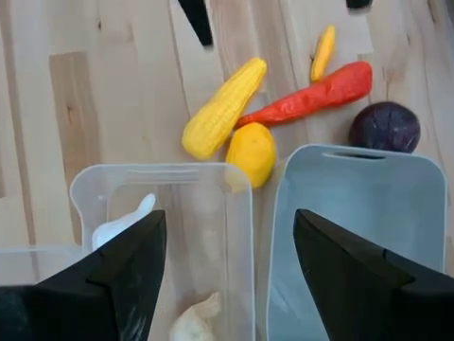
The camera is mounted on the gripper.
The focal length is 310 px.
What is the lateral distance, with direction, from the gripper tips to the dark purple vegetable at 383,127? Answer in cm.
Right: 16.0 centimeters.
